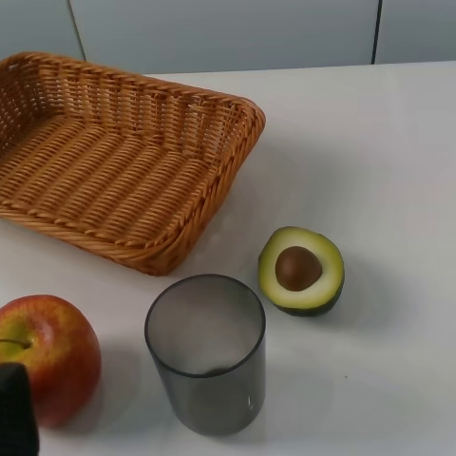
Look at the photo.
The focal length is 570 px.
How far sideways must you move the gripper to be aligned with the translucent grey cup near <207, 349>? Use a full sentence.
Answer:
Centering the tool tip on the translucent grey cup near <207, 349> calls for a sideways translation of 0.023m to the left.
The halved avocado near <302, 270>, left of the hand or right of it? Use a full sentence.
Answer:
Horizontally, the halved avocado near <302, 270> is offset from the gripper to the right.
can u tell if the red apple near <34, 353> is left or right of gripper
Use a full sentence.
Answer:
To grasp the red apple near <34, 353>, the jaws have to slide left.
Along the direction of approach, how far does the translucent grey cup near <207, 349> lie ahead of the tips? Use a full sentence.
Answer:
Measured along the approach axis, the fingertips are short of the translucent grey cup near <207, 349> by 0.241m.
